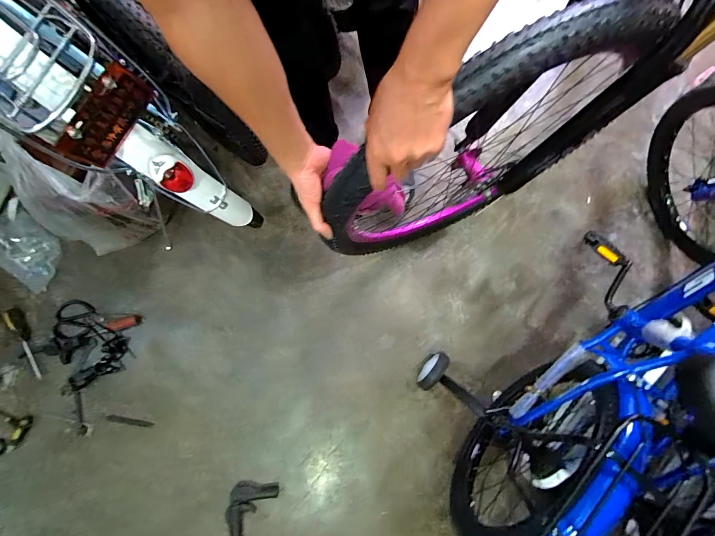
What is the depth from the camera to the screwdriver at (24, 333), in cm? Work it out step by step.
Edges: (5, 310), (42, 378)
True span across the view ≈ 21.2 cm
Span in the image = √((42 − 5)² + (378 − 310)²) = 77 px
Focal length ≈ 340 px
Distance = focal length × true span ÷ span in the image = 340 × 21.2 ÷ 77 = 93.6 cm
